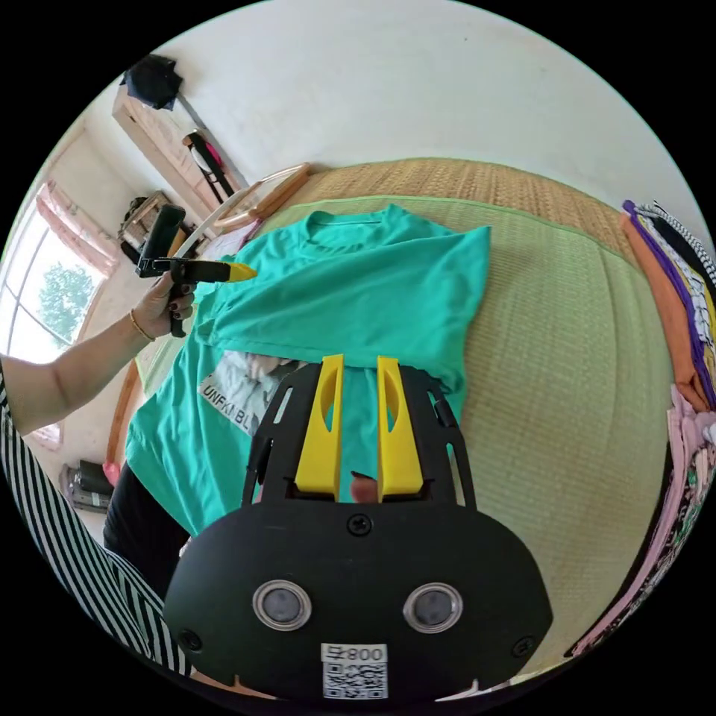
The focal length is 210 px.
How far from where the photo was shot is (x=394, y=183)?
471mm

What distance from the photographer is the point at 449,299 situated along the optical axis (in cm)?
26.7

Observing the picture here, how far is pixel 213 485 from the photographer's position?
257 mm

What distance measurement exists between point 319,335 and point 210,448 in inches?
10.51

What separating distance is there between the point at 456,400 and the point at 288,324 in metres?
0.29

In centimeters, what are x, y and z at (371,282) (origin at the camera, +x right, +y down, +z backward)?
(1.6, -13.4, -33.2)

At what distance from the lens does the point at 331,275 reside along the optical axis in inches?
13.73

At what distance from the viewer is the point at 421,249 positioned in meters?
0.31

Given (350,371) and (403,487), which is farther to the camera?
(350,371)

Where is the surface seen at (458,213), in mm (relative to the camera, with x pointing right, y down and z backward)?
(204, -315, -350)

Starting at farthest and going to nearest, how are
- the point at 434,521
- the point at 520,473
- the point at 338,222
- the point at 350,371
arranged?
1. the point at 338,222
2. the point at 350,371
3. the point at 520,473
4. the point at 434,521

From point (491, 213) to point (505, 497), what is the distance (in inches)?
19.72

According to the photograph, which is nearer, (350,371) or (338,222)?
(350,371)

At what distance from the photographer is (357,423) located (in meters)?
0.25

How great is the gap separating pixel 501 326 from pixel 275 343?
1.151ft

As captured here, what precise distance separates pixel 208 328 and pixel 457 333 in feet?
1.69

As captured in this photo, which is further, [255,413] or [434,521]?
[255,413]

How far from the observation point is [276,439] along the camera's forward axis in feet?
0.23

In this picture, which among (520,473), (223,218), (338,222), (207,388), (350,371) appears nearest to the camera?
(520,473)

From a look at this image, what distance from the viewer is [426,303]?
0.28 metres

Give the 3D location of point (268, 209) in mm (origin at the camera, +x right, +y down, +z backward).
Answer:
(-351, -583, -625)

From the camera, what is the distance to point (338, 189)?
55.1cm

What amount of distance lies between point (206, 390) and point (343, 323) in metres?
0.30
